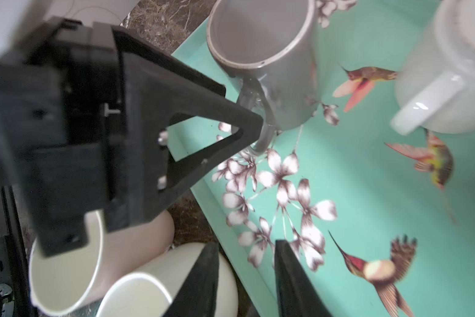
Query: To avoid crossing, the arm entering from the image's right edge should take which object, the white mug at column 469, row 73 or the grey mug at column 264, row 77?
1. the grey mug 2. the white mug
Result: 2
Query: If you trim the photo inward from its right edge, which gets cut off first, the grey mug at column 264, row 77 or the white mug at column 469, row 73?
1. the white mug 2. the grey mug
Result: 1
